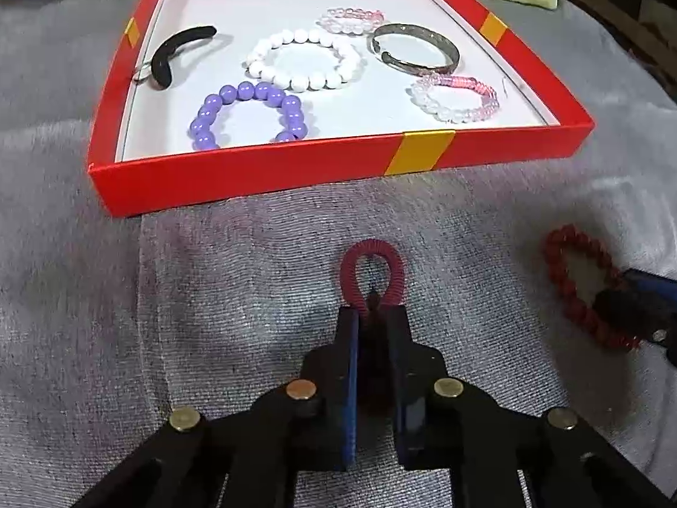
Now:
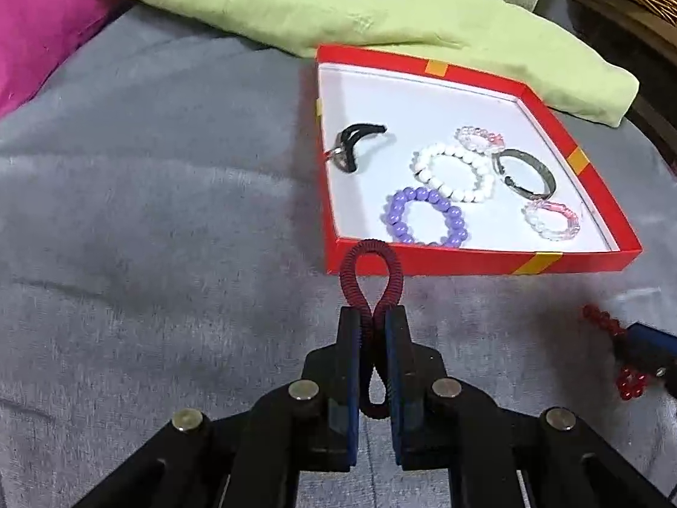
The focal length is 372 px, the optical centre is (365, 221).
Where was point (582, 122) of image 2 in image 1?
[509, 4]
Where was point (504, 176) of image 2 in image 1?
[381, 53]
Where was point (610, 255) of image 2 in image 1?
[543, 132]
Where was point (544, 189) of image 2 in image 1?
[443, 63]
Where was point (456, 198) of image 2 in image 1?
[298, 87]
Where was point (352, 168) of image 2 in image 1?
[165, 83]
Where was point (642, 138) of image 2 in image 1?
[587, 19]
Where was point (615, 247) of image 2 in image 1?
[554, 123]
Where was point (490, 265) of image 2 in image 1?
[339, 160]
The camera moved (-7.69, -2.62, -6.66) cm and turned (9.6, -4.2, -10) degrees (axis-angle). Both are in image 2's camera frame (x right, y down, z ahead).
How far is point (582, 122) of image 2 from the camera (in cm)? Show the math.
In image 1: (509, 4)
Lens distortion: too large to triangulate
Depth: about 50.3 cm
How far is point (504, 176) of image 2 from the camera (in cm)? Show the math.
In image 1: (381, 53)
Lens distortion: too large to triangulate
Depth: about 30.6 cm
